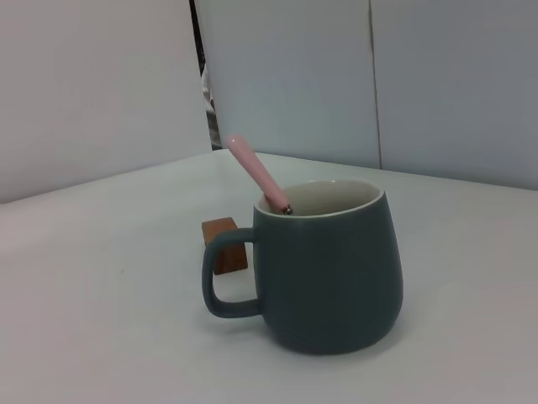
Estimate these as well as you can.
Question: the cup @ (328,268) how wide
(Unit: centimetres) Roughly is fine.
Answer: roughly 12 cm

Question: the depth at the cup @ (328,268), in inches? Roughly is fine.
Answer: About 11 in from the camera.

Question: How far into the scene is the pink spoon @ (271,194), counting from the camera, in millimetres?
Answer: Estimated at 316 mm.

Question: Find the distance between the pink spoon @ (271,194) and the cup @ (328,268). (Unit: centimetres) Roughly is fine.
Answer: That's roughly 6 cm.

